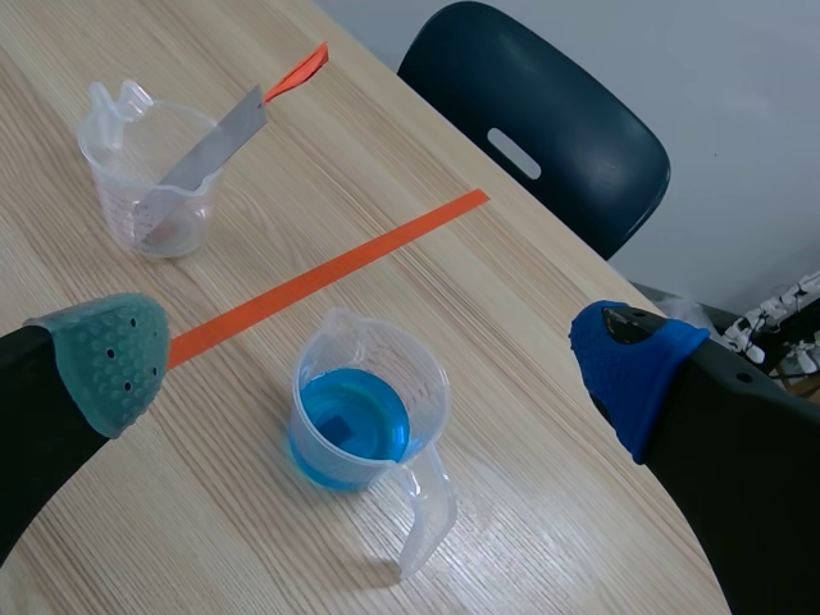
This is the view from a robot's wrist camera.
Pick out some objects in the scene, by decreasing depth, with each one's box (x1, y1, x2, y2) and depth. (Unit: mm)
dark blue plastic chair: [398, 1, 670, 259]; 684 mm
orange tape strip: [167, 190, 488, 370]; 374 mm
clear plastic measuring cup: [77, 81, 222, 258]; 367 mm
clear plastic measuring cup: [288, 309, 456, 579]; 319 mm

